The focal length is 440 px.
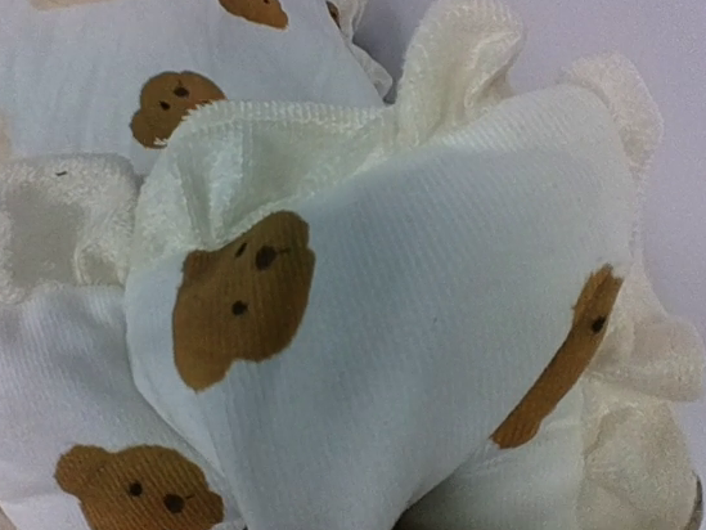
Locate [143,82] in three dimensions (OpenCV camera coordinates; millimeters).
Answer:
(-74, -66, 137)

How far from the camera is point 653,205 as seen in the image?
26.5cm

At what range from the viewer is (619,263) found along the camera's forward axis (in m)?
0.082

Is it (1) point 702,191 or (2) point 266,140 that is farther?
(1) point 702,191

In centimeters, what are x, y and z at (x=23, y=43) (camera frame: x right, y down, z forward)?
(-12.0, -8.4, 11.8)

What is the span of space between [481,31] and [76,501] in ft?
0.441

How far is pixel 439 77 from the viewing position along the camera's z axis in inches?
3.29

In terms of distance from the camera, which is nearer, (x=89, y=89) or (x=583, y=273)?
(x=583, y=273)

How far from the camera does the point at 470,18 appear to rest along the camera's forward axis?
0.276 feet

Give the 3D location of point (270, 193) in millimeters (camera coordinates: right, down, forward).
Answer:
(-18, -16, 96)

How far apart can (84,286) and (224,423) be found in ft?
0.186

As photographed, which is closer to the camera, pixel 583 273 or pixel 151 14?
pixel 583 273

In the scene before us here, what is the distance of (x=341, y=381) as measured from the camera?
68mm

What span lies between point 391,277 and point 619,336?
10.5 centimetres

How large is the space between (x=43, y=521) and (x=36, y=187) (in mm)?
87

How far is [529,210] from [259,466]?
6.5 cm

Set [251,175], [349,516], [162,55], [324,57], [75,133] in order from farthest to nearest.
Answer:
1. [324,57]
2. [162,55]
3. [75,133]
4. [251,175]
5. [349,516]

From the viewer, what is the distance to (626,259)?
0.272 feet

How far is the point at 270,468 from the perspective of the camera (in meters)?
0.063

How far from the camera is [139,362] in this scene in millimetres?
83

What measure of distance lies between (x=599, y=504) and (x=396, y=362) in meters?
0.119

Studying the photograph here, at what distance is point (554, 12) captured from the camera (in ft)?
0.940

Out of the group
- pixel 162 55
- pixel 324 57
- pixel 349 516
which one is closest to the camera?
pixel 349 516
